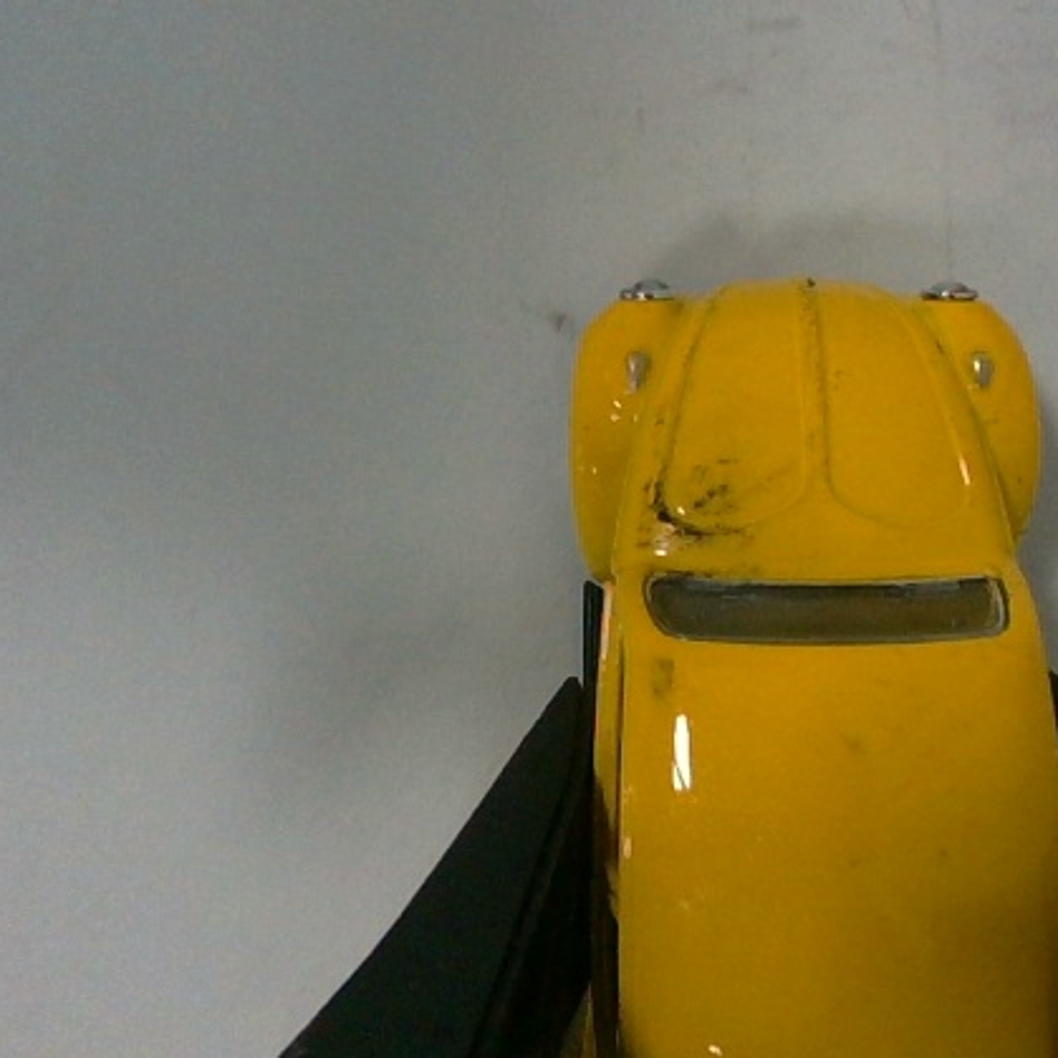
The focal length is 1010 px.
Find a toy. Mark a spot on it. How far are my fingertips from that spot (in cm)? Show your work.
Where the fingertips would meet: pixel (754, 702), depth ≈ 10.0 cm
Toy: pixel (806, 440), depth ≈ 9.1 cm
Ahead = object depth - fingertip depth = 9.1 - 10.0 = -0.9 cm
Right of the fingertips ≈ 0.4 cm
Down from the fingertips ≈ -2.6 cm
Distance = √(ahead² + right² + down²) = √((-0.9)² + 0.4² + (-2.6)²) = 2.8 cm
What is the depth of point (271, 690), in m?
0.114
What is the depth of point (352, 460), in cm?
11.9
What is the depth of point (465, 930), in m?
0.069
